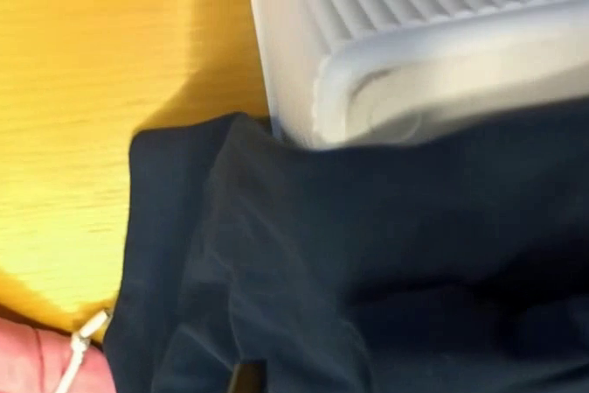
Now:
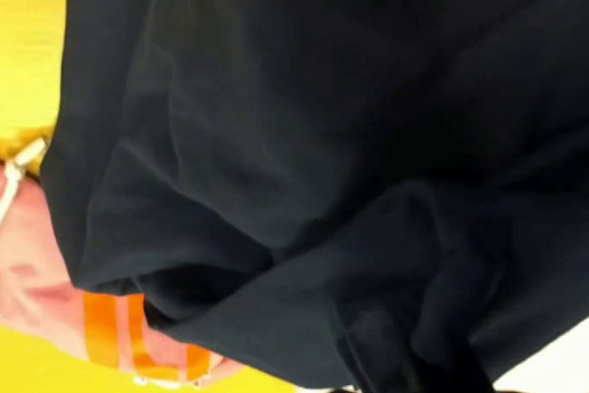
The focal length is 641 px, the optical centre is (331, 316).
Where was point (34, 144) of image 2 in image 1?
[97, 317]
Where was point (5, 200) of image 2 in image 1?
[71, 369]
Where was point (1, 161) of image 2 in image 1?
[67, 333]
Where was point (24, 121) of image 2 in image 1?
[87, 296]
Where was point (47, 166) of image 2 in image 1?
[110, 336]
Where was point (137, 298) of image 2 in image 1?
out of view
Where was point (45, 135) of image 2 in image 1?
[107, 307]
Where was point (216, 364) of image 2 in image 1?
out of view
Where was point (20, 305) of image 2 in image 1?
out of view
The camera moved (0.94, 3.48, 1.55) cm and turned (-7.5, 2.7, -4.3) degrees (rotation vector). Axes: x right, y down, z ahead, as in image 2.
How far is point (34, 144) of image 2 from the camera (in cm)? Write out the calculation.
Match in image 1: (97, 317)
Lens distortion: small
Without the rotation = (97, 317) rotated by (7.5, -2.7, 4.3) degrees = (63, 213)
Shift in y = 213 − 144 = 69 px
Pixels from centre = 213 − 316 = -103 px
Depth = (focal length × move down − pixels from centre × move ahead) / shift = (641 × 3.48 − (-103) × 1.55) / 69 = (2230.68 − (-159.65)) / 69 = 2390.33 / 69 = 34.6 cm
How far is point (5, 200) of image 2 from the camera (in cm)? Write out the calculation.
Match in image 1: (71, 369)
Lens distortion: small
Without the rotation = (71, 369) rotated by (7.5, -2.7, 4.3) degrees = (35, 264)
Shift in y = 264 − 200 = 64 px
Pixels from centre = 264 − 316 = -52 px
Depth = (focal length × move down − pixels from centre × move ahead) / shift = (641 × 3.48 − (-52) × 1.55) / 64 = (2230.68 − (-80.6)) / 64 = 2311.28 / 64 = 36.1 cm
